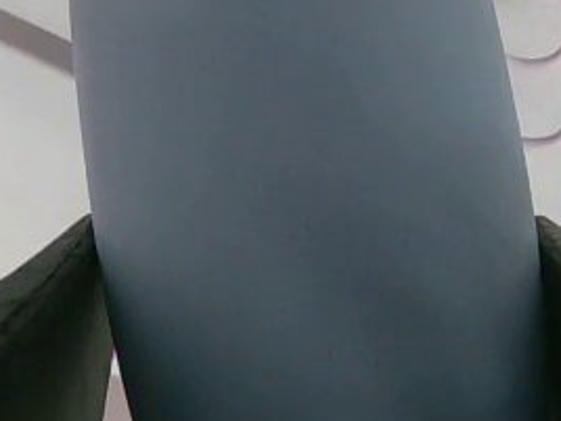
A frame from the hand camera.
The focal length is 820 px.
| distance from camera to the surface at (254, 216) (mm) | 109 |
| the surface at (252, 390) z distance from camera (mm) | 107 |
| nearer of the surface at (218, 283) and the surface at (553, 95) | surface at (218, 283) |
| viewer distance to the surface at (42, 103) (mm) | 390 |
